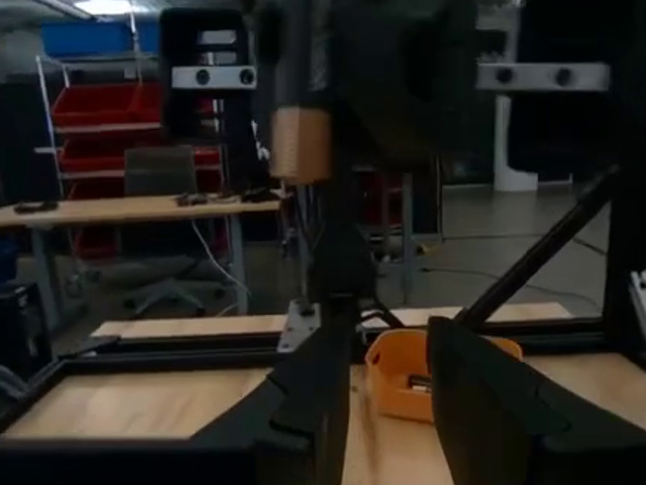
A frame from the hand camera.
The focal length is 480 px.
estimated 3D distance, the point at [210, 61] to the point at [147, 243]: 333.8 cm
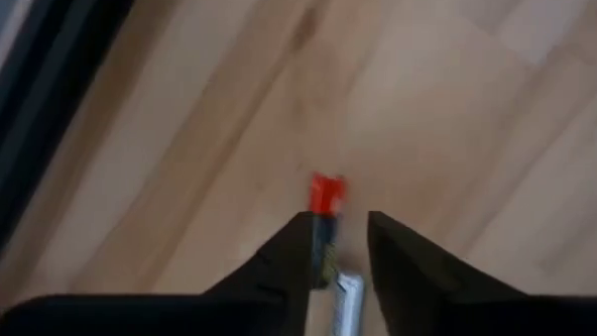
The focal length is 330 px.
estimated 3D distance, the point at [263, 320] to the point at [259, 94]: 11.1 cm
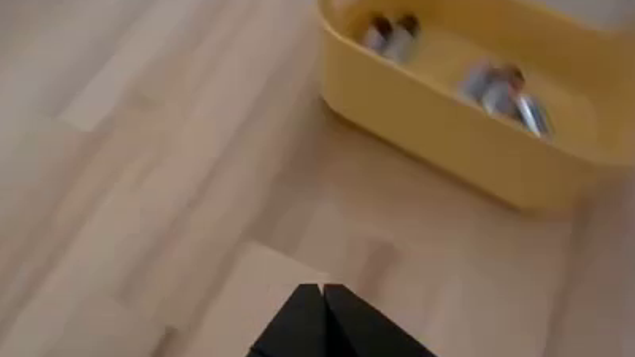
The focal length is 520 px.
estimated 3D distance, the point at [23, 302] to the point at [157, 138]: 10.0 cm
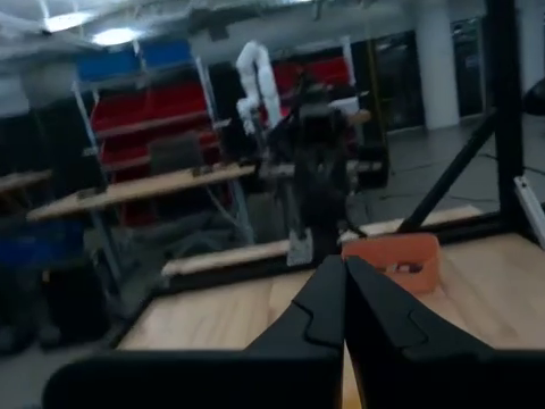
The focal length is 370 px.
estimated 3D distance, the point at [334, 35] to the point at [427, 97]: 143.4 cm
